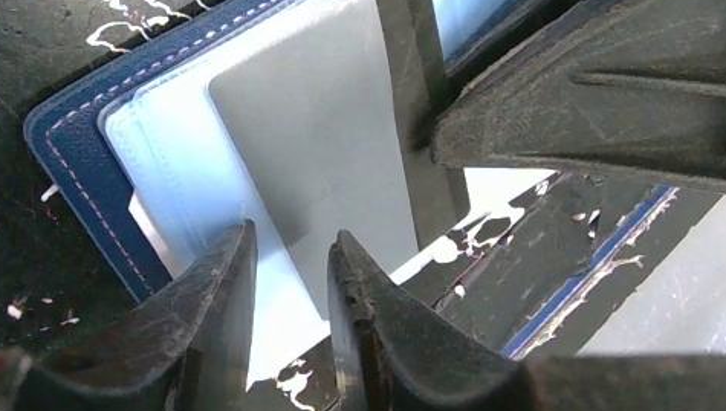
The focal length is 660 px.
The real-world distance between point <647, 155> and point <526, 219> is approximately 8.7 centimetres.
From the lens, point <314, 20> is about 13.3 centimetres away.
A straight line from point <314, 20> to point <326, 335> would be 8.9 centimetres long.
A string stretched from point <410, 356> to point <382, 109> would measure 8.6 centimetres.
The camera sees point <671, 158> at a depth of 16.1 centimetres.
The photo places point <410, 356> at a depth of 7.8 centimetres.
